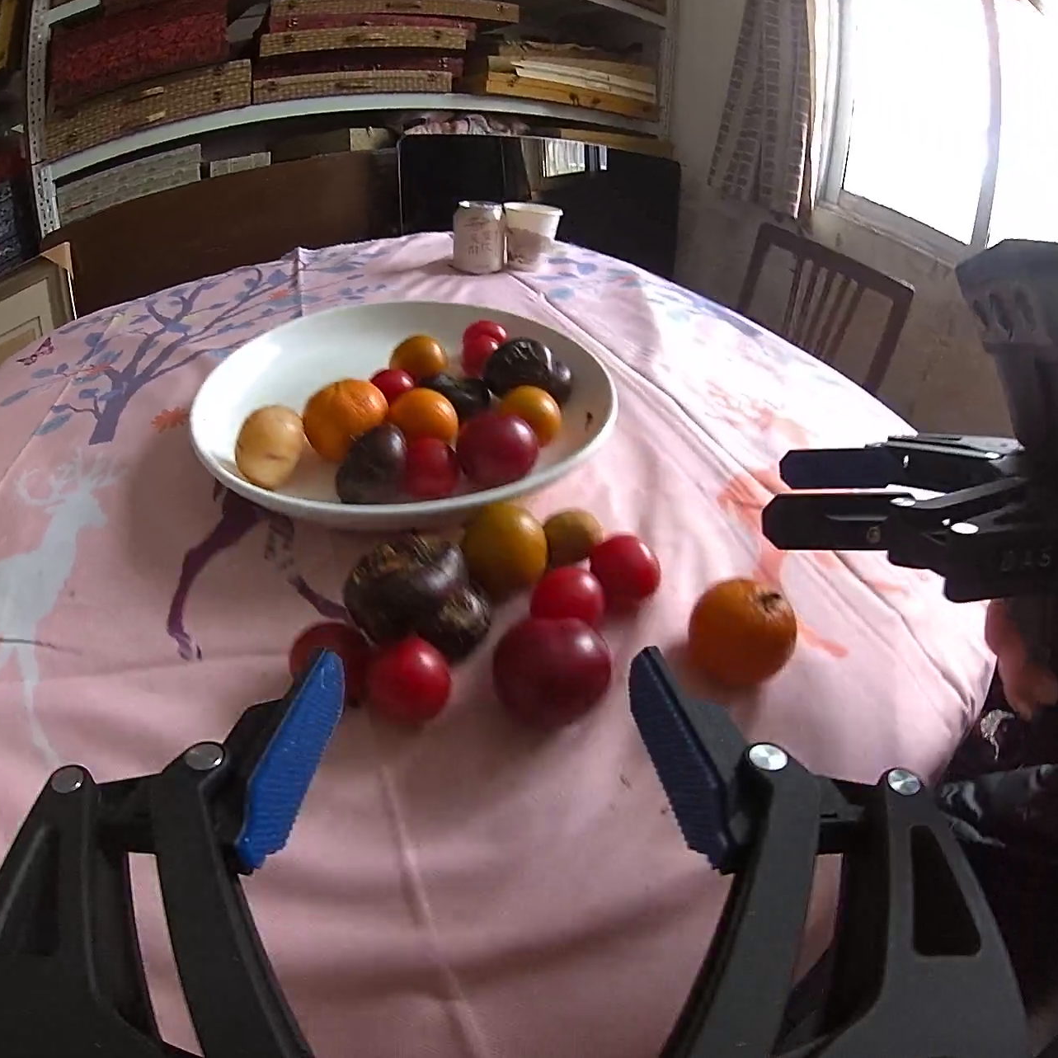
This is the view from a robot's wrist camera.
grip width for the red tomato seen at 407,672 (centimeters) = 2.8
